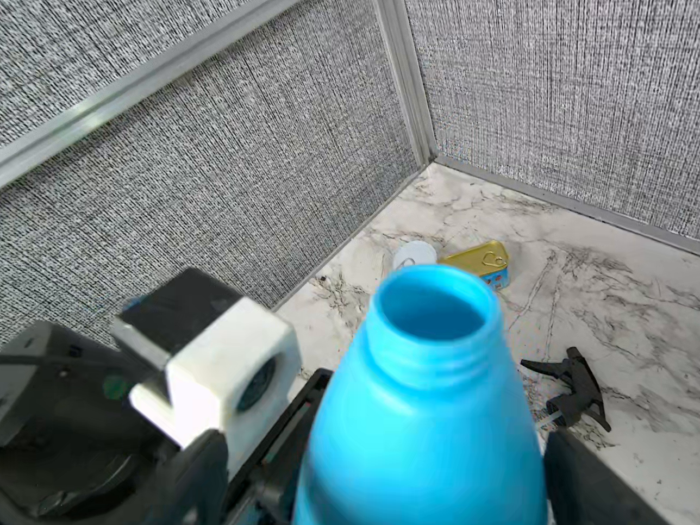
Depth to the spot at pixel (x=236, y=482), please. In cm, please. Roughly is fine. 14 cm
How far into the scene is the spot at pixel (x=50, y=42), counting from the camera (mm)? 443 mm
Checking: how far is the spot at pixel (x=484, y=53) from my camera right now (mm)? 564 mm
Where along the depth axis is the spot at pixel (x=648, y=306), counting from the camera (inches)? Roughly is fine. 17 in
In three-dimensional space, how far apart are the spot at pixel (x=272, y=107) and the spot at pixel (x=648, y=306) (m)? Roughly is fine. 0.62 m
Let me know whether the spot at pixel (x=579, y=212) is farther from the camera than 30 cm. yes
